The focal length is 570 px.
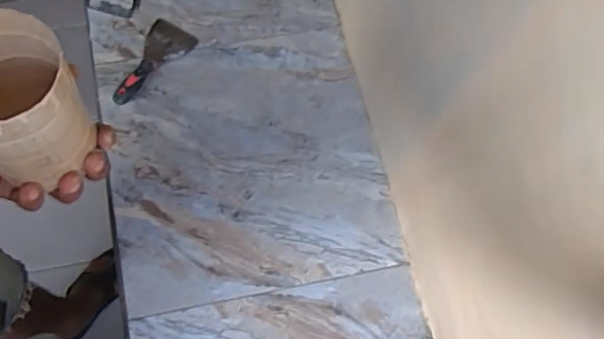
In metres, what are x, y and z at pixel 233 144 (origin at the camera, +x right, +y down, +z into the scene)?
(-0.125, -0.045, 1.039)

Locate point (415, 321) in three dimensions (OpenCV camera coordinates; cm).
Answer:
(18.8, 25.4, 96.4)

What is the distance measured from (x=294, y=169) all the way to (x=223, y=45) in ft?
0.941

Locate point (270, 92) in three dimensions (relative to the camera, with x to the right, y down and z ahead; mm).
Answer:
(-59, -145, 1085)

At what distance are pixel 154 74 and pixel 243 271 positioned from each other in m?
0.408

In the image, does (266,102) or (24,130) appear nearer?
(24,130)

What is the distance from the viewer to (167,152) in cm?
102.1

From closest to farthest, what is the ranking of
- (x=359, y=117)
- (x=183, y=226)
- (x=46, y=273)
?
(x=183, y=226), (x=359, y=117), (x=46, y=273)

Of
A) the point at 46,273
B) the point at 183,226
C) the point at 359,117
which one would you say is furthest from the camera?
the point at 46,273

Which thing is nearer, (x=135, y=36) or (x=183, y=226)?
(x=183, y=226)

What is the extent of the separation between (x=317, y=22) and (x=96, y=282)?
0.763m

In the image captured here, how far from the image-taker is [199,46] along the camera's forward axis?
1.105 metres

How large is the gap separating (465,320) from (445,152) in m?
0.240

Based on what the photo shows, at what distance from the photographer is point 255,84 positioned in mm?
1082

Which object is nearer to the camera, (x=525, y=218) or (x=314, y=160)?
(x=525, y=218)

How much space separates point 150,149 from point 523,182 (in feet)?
2.112

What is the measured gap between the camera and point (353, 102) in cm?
108.9

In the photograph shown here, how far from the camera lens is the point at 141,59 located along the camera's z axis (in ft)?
3.548

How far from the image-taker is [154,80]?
106.5 centimetres

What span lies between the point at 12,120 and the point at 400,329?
0.766 meters

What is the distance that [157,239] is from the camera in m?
0.968

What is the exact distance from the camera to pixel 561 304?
593 millimetres

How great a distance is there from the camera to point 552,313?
2.043 ft
